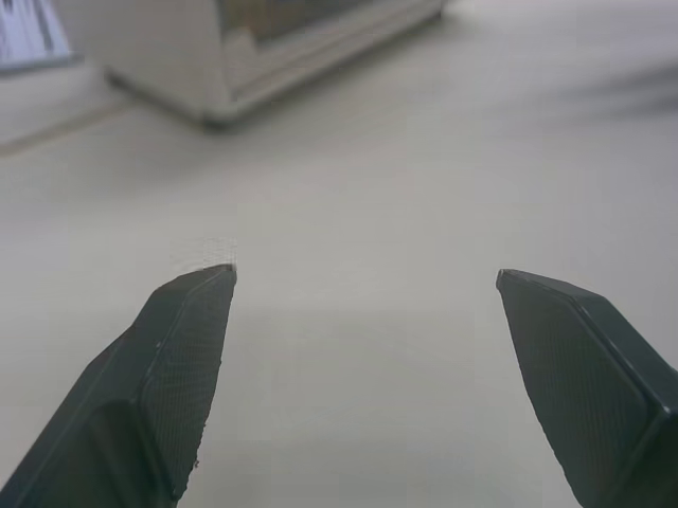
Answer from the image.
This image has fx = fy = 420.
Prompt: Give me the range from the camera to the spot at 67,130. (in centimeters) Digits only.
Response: 28.8

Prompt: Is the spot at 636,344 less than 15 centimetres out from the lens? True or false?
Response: True.

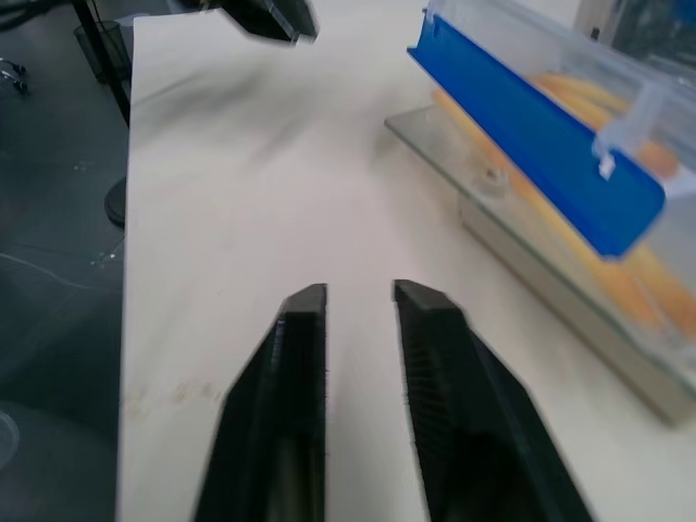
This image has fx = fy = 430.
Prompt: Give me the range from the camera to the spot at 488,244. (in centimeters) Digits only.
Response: 20.7

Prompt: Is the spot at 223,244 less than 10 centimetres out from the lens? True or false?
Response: False.

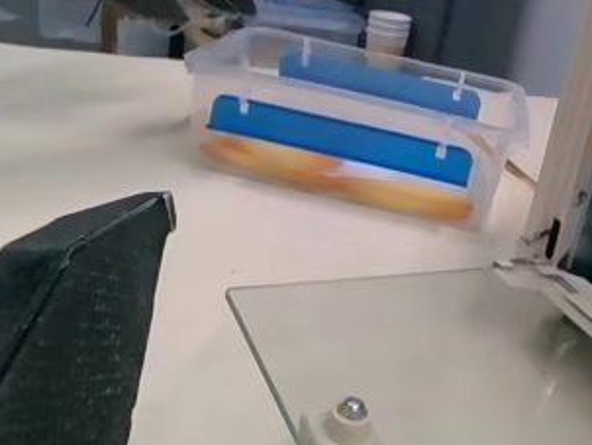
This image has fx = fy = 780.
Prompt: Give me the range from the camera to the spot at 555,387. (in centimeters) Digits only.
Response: 31.1

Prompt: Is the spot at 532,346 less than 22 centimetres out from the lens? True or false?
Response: False.

